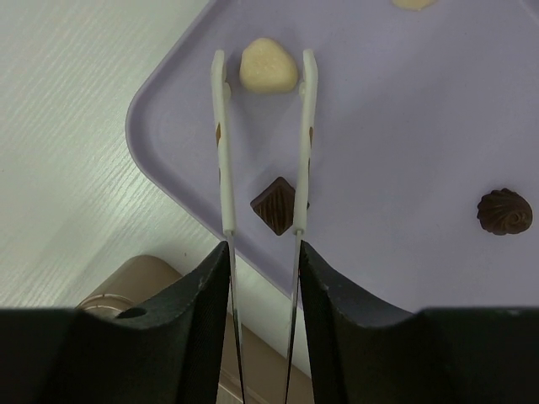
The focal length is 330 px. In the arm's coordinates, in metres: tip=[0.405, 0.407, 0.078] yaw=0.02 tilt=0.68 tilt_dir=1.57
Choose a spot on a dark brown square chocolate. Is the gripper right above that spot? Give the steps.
Dark brown square chocolate: at (272, 205)
Spot straight below the gripper: (263, 223)
Offset right in the image ≈ 0.005 m
Offset up in the image ≈ 0.011 m
Image right, in the arm's axes = (cos(yaw), sin(yaw)) = (cos(0.02), sin(0.02)) = (1.000, 0.020)
Image up, in the arm's axes = (-sin(yaw), cos(yaw)) = (-0.020, 1.000)
Move = offset right * image right + offset up * image up = 0.005 * (1.000, 0.020) + 0.011 * (-0.020, 1.000) = (0.005, 0.011) m
Goal = tip + move = (0.405, 0.407) + (0.005, 0.011) = (0.410, 0.418) m
Length of the move = sqrt(0.005^2 + 0.011^2) = 0.012 m
Lined up (within 0.02 m)? 0.012 < 0.02, so yes
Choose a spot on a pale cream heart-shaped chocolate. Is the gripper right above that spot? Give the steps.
Pale cream heart-shaped chocolate: at (268, 69)
Spot straight below the gripper: (263, 223)
Offset right in the image ≈ 0.004 m
Offset up in the image ≈ 0.087 m
Image right, in the arm's axes = (cos(yaw), sin(yaw)) = (cos(0.02), sin(0.02)) = (1.000, 0.020)
Image up, in the arm's axes = (-sin(yaw), cos(yaw)) = (-0.020, 1.000)
Move = offset right * image right + offset up * image up = 0.004 * (1.000, 0.020) + 0.087 * (-0.020, 1.000) = (0.002, 0.087) m
Goal = tip + move = (0.405, 0.407) + (0.002, 0.087) = (0.407, 0.494) m
Length of the move = sqrt(0.002^2 + 0.087^2) = 0.087 m
Lined up (within 0.02 m)? 0.087 >= 0.02, so no
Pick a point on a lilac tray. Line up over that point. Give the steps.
Lilac tray: at (427, 125)
Spot straight below the gripper: (263, 223)
Offset right in the image ≈ 0.099 m
Offset up in the image ≈ 0.057 m
Image right, in the arm's axes = (cos(yaw), sin(yaw)) = (cos(0.02), sin(0.02)) = (1.000, 0.020)
Image up, in the arm's axes = (-sin(yaw), cos(yaw)) = (-0.020, 1.000)
Move = offset right * image right + offset up * image up = 0.099 * (1.000, 0.020) + 0.057 * (-0.020, 1.000) = (0.098, 0.059) m
Goal = tip + move = (0.405, 0.407) + (0.098, 0.059) = (0.503, 0.466) m
Length of the move = sqrt(0.098^2 + 0.059^2) = 0.114 m
Lined up before the move (within 0.02 m)? 0.114 >= 0.02, so no
